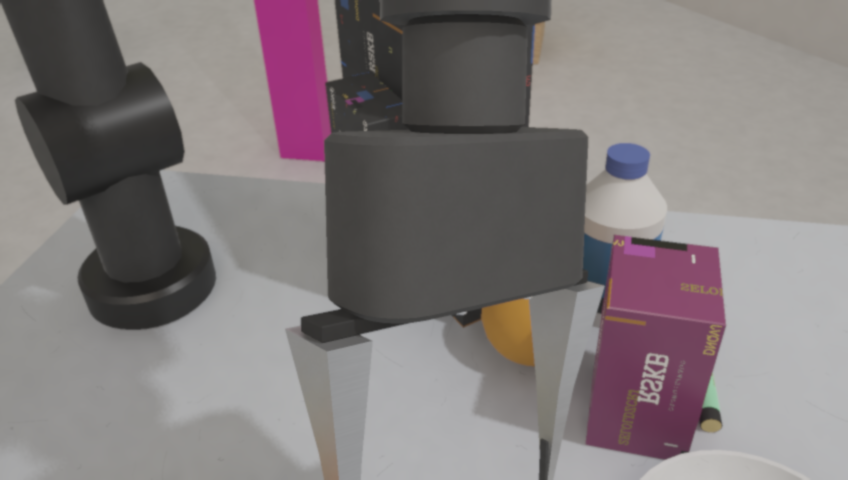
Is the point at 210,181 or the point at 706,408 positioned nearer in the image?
the point at 706,408

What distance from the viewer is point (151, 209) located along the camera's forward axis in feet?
1.842

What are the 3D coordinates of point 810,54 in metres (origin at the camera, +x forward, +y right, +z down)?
(3.183, 1.692, -0.812)

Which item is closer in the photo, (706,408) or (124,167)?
(706,408)

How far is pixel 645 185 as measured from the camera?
1.707 ft

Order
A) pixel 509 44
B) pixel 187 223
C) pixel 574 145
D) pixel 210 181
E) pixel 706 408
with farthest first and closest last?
pixel 210 181 > pixel 187 223 > pixel 706 408 > pixel 574 145 > pixel 509 44

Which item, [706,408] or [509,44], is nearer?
[509,44]

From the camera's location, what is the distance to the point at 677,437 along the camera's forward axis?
0.459 metres

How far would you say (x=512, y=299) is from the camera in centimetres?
27.3

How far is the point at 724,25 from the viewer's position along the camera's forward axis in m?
3.493

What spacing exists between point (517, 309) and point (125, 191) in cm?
30.1

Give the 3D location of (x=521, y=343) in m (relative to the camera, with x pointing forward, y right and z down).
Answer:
(0.507, 0.068, 0.072)

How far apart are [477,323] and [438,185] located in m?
0.357

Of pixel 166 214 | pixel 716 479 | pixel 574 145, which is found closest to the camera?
pixel 574 145

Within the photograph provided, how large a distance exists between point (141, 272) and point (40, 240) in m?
1.897

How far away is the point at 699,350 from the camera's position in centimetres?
41.4

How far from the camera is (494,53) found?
251 mm

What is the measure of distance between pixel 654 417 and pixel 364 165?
0.303 metres

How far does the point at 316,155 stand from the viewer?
254.3cm

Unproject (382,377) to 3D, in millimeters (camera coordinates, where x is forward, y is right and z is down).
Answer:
(541, -31, 102)

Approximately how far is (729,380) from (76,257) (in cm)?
56.9

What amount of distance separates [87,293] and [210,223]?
0.156 meters

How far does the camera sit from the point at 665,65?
10.288ft
